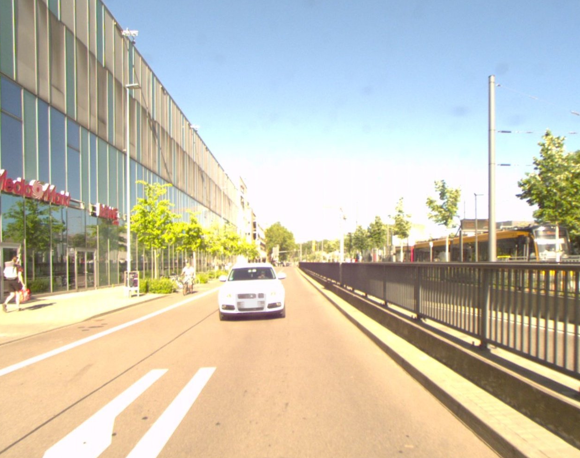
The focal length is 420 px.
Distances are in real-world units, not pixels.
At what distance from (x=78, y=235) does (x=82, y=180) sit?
46020mm

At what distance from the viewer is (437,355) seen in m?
5.60

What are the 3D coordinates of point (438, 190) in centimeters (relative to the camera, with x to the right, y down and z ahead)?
(870, -211, 2509)

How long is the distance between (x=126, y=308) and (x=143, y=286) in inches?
276

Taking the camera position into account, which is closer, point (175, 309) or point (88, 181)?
point (175, 309)

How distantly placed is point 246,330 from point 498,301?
24.4ft

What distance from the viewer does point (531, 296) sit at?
3.85 m

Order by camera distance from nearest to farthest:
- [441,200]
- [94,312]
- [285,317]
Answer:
[285,317], [94,312], [441,200]

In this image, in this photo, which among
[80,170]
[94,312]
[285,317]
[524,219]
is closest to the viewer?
[285,317]

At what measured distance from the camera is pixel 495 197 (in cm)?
1963

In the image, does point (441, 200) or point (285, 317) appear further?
point (441, 200)

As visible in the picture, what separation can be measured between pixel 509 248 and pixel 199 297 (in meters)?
23.5

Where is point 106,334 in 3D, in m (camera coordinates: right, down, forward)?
(-4.87, 2.83, 11.05)

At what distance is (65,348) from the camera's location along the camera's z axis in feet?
30.5

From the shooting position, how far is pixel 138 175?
3192 centimetres

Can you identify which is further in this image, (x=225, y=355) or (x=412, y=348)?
(x=225, y=355)

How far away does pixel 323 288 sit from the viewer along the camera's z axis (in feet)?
78.0

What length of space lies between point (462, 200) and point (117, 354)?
22.3m

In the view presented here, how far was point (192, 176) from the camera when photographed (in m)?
49.7

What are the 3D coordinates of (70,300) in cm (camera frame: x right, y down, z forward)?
(-982, 328, 1883)

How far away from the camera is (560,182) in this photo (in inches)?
543

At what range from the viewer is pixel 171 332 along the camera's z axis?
35.7 feet

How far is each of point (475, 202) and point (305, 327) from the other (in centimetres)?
1653
